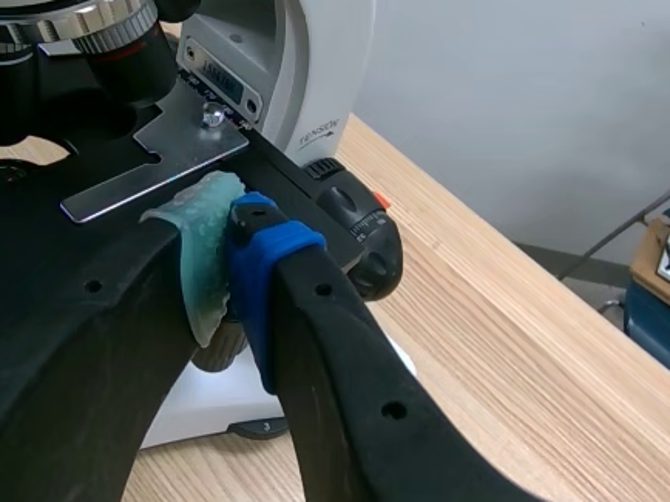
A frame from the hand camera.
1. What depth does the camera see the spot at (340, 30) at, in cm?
Approximately 20.8 centimetres
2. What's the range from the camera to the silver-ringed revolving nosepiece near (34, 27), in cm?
Approximately 12.8 centimetres
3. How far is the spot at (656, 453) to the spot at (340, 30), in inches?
Approximately 14.6 inches
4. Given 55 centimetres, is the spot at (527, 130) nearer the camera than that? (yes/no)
No
